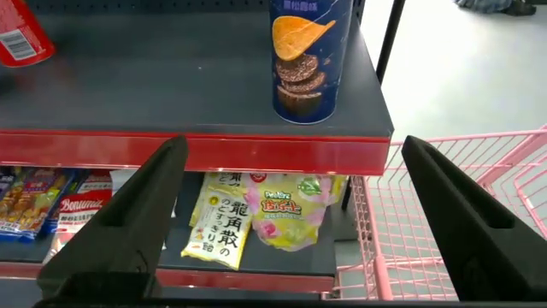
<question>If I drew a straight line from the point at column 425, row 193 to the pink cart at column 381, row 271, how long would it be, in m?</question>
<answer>~0.333 metres.</answer>
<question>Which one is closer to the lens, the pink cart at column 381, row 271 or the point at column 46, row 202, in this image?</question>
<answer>The pink cart at column 381, row 271.</answer>
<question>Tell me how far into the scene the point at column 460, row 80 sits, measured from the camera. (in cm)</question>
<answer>~198.0 centimetres.</answer>
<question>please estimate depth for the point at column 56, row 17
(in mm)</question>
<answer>~484 millimetres.</answer>
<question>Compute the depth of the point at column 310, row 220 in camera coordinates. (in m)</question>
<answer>~0.545 metres.</answer>
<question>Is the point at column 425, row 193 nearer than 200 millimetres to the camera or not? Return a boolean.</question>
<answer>True</answer>
